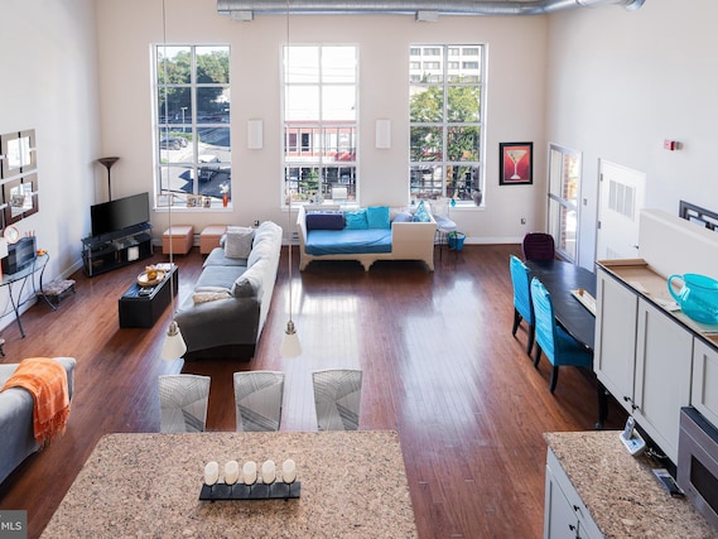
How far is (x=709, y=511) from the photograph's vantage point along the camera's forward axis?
3440 mm

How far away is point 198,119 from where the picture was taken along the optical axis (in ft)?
46.7

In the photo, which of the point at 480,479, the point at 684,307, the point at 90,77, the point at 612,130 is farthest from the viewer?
the point at 90,77

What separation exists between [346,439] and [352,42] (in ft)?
34.1

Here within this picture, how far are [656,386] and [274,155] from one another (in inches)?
438

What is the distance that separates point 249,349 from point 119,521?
4805 millimetres

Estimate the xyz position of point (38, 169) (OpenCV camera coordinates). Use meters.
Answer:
(-4.63, -1.44, 10.76)

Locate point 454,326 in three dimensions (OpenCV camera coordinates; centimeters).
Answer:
(130, 77, 1020)

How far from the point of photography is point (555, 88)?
13.7m

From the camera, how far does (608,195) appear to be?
36.7 feet

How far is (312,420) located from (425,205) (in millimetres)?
7515

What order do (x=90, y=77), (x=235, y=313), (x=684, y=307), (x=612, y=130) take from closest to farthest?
(x=684, y=307)
(x=235, y=313)
(x=612, y=130)
(x=90, y=77)

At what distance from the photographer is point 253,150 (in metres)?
14.1

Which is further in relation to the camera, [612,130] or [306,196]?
[306,196]

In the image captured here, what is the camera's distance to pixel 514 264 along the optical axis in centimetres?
888

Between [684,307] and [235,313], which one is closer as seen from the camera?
[684,307]

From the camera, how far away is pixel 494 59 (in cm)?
1408

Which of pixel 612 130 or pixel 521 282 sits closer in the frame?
pixel 521 282

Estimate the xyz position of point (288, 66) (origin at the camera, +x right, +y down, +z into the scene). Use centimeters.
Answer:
(-132, -379, 1398)

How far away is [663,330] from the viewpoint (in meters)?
3.81

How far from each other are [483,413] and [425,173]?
25.8 ft

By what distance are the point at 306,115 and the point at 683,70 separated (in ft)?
24.0

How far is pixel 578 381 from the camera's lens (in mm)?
8287
